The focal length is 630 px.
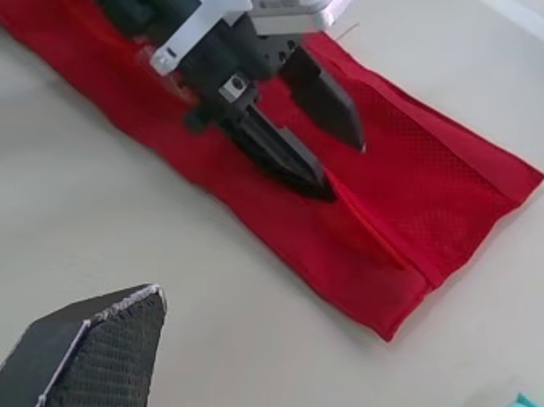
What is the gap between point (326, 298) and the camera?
31.3 cm

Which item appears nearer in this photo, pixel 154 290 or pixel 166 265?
pixel 154 290

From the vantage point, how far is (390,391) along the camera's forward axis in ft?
0.935

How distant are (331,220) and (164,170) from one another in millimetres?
99

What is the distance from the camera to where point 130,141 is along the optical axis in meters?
0.375

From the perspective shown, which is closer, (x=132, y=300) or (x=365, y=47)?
(x=132, y=300)

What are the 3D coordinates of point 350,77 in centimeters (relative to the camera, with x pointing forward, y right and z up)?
(43.8, 5.4, 8.6)

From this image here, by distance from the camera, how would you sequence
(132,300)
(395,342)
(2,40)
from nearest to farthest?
(132,300) → (395,342) → (2,40)

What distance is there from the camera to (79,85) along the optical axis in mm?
399

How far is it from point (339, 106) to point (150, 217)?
0.129 m

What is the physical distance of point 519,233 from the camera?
0.372m

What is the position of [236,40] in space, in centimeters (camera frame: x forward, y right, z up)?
(31.5, -1.7, 7.8)

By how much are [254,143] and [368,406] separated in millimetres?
150

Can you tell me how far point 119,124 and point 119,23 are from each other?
0.232 ft

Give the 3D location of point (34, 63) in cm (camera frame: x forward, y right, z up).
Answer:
(41.2, -14.8, 8.7)

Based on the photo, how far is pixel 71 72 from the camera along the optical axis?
406 mm

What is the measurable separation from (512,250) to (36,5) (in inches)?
13.64

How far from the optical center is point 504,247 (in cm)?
36.2

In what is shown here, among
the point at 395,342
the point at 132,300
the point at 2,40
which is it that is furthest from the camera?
the point at 2,40

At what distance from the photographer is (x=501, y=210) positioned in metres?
0.374

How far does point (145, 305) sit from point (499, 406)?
0.810 feet

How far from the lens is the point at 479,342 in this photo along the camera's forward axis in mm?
312
